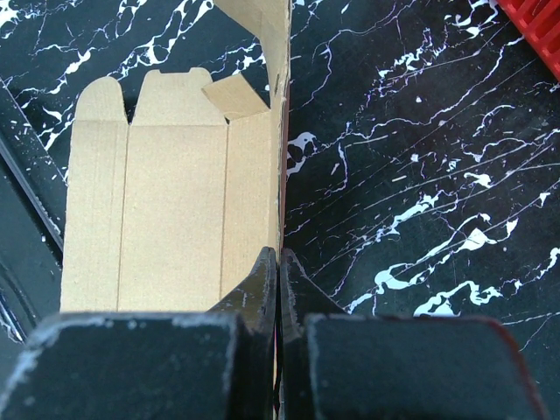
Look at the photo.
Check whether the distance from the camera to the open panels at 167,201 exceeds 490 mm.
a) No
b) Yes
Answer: a)
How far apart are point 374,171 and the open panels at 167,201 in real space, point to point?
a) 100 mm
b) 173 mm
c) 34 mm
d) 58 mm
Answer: b)
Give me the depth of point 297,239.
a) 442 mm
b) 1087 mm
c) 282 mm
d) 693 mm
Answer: c)
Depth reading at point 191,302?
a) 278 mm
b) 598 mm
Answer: a)
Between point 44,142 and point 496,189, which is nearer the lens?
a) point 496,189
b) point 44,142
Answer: a)
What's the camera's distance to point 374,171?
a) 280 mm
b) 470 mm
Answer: a)
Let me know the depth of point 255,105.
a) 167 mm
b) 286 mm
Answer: b)
